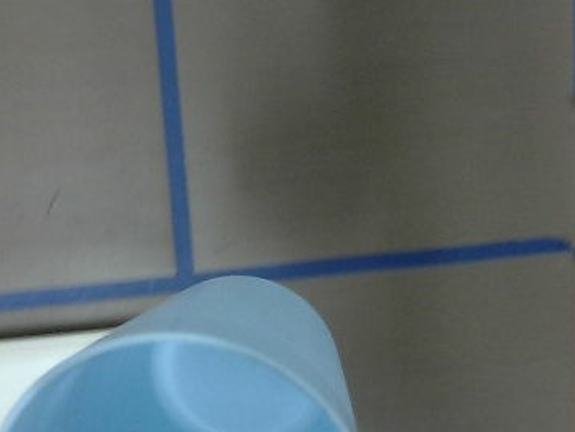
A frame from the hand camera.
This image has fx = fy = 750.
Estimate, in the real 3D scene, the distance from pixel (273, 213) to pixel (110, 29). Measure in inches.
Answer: 5.3 inches.
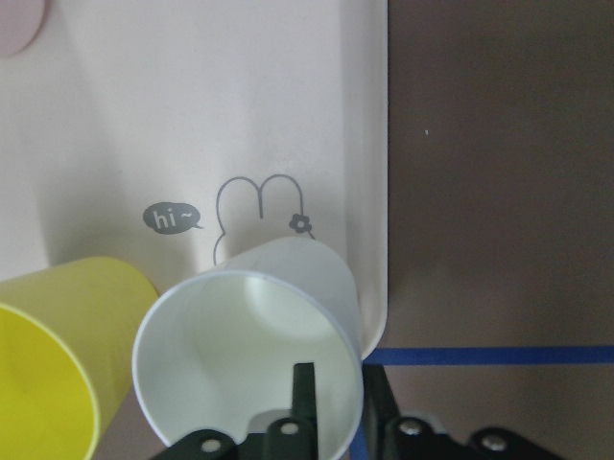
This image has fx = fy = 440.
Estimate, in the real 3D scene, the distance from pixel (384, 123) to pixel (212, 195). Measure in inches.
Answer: 3.4 inches.
